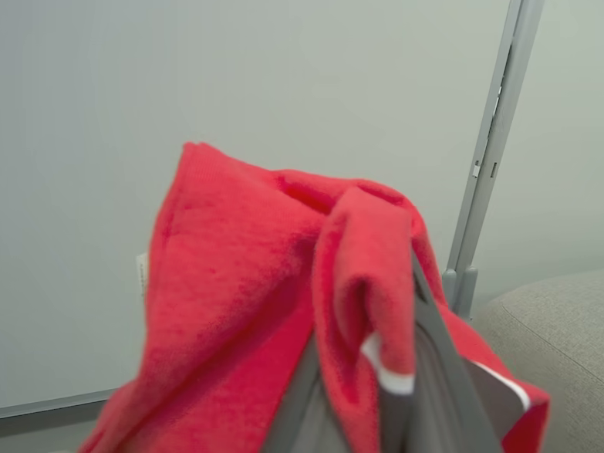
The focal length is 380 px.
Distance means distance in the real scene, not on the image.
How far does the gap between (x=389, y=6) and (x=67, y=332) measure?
0.705 meters

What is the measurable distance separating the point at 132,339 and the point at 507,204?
2.677 feet

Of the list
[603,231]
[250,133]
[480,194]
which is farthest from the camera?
[603,231]

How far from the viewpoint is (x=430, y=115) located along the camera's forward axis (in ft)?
2.232

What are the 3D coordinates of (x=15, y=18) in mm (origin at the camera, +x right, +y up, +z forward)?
(-316, 231, 458)

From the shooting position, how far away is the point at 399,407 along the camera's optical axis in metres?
0.060

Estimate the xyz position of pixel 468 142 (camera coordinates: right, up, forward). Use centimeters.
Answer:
(34.5, 17.6, 73.4)

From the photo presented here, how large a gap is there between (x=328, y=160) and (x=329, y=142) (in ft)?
0.101

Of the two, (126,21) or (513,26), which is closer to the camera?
(126,21)

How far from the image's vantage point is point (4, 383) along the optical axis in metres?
0.626

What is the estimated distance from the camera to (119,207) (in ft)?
1.901

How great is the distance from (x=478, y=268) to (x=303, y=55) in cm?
65.1

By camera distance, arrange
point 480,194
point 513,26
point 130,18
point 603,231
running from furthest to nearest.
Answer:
point 603,231 → point 480,194 → point 513,26 → point 130,18

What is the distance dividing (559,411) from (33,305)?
0.730 metres

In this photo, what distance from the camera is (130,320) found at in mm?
651

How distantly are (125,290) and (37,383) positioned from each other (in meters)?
0.202

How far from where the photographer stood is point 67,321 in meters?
0.620

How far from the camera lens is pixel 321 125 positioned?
0.620 metres

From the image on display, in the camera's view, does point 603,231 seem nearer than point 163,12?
No

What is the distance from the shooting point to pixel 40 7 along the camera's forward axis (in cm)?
46.0

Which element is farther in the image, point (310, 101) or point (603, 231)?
point (603, 231)

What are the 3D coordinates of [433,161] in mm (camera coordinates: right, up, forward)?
(266, 132, 723)

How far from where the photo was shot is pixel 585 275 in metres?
0.622
